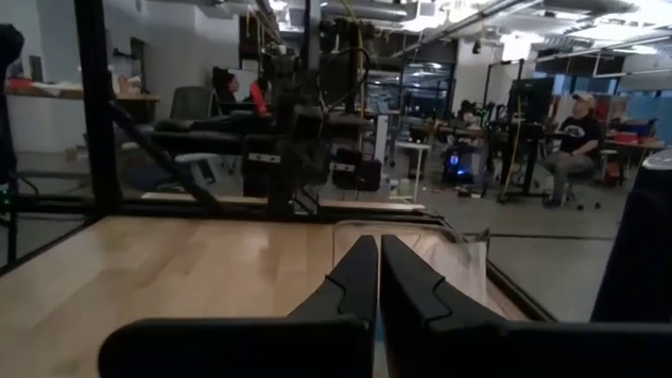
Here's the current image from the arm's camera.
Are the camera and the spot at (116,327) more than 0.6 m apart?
no

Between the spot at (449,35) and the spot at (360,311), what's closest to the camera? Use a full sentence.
The spot at (449,35) and the spot at (360,311) differ in depth, and the closer of them is the spot at (360,311).

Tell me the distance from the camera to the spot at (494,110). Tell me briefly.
The depth of the spot at (494,110) is 4.93 m.

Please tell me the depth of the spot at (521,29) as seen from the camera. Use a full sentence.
Seen from the camera, the spot at (521,29) lies at a depth of 5.08 m.

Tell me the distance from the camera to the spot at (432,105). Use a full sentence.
The picture puts the spot at (432,105) at a depth of 5.30 m.

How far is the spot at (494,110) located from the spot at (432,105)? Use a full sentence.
Taking depth into account, the spot at (494,110) and the spot at (432,105) are 0.89 m apart.

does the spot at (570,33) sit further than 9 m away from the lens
no

